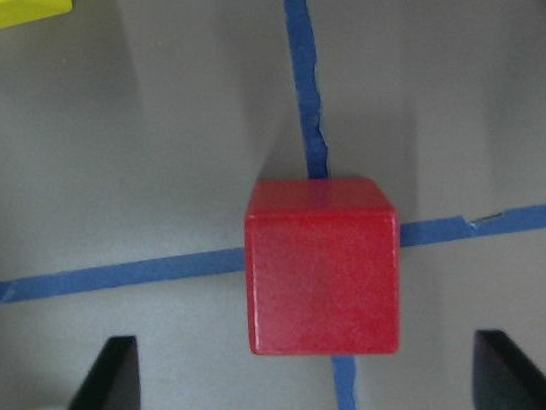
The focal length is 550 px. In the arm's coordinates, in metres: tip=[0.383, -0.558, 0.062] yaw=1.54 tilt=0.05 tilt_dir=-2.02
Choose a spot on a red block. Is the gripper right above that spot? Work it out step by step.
Red block: at (322, 265)
Going straight down, the gripper lands at: (300, 320)
Gap right in the picture ~ 0.007 m
Gap up in the picture ~ 0.018 m
Picture right, in the arm's axes = (cos(yaw), sin(yaw)) = (cos(1.54), sin(1.54)) = (0.031, 1.000)
Picture up, in the arm's axes = (-sin(yaw), cos(yaw)) = (-1.000, 0.031)
Move = gap right * picture right + gap up * picture up = 0.007 * (0.031, 1.000) + 0.018 * (-1.000, 0.031) = (-0.018, 0.008) m
Target = tip + move = (0.383, -0.558) + (-0.018, 0.008) = (0.365, -0.550) m
Distance to move = sqrt((-0.018)**2 + 0.008**2) = 0.01970 m
Lined up (within 0.02 m)? 0.01970 < 0.02, so yes
